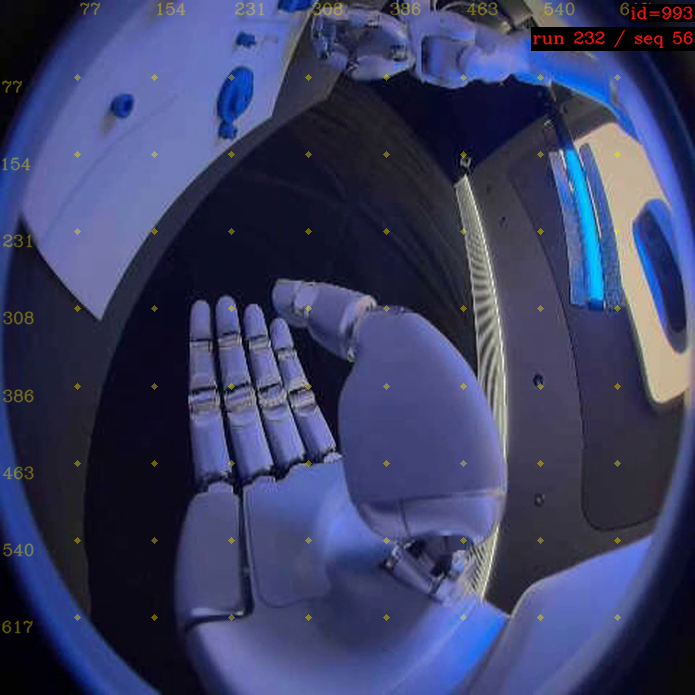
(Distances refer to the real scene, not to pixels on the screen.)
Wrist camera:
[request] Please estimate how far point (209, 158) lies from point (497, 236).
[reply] 239.9 centimetres
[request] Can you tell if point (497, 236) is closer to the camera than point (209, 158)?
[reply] no
